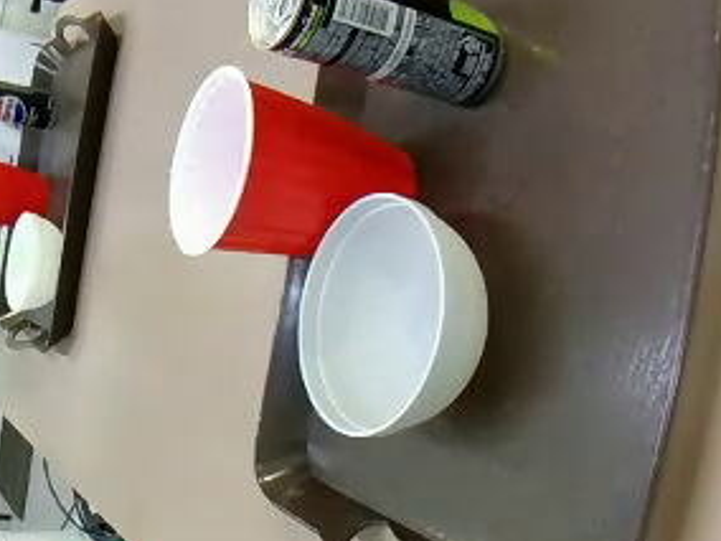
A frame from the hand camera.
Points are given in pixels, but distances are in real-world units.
The point at (72, 351) and the point at (1, 16) are four hundred ten centimetres apart.
Going straight from the point at (648, 473) to the point at (31, 196) covers ninety centimetres.
The straight-line distance between the point at (473, 438) and the point at (288, 140) is seventeen centimetres.
For the point at (473, 438) versus the point at (31, 196), closer to the camera is the point at (473, 438).
From where the picture was taken, the point at (648, 473) is about thirty-two centimetres away.
